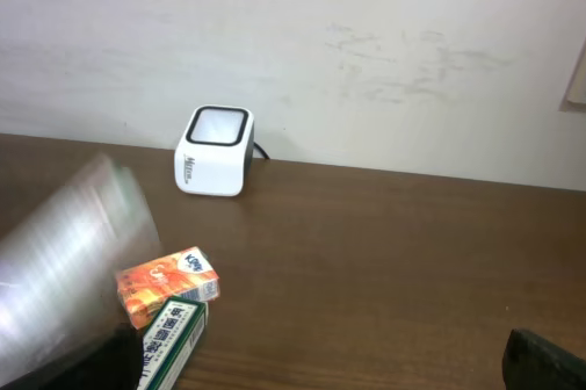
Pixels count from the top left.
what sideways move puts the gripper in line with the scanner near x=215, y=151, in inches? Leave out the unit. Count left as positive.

+5.5

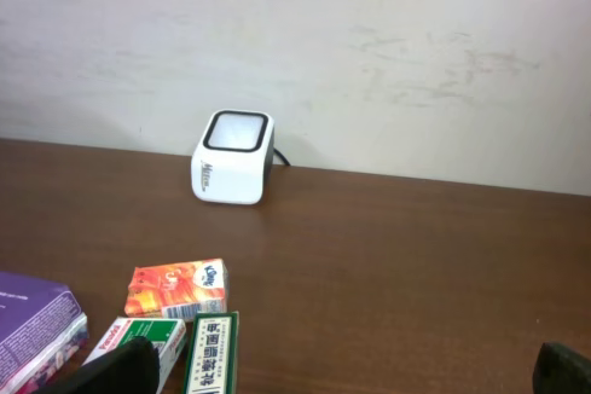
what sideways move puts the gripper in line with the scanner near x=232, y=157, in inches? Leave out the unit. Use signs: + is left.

+5.5

